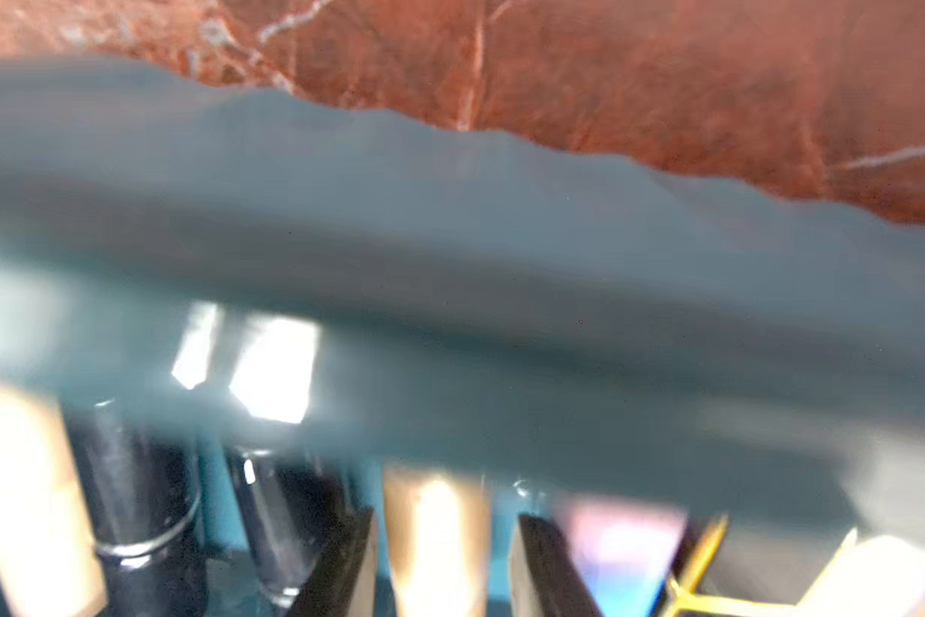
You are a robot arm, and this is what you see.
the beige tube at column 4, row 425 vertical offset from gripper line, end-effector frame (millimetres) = up 23
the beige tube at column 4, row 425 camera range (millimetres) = 87
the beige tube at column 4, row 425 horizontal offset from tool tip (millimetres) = left 76
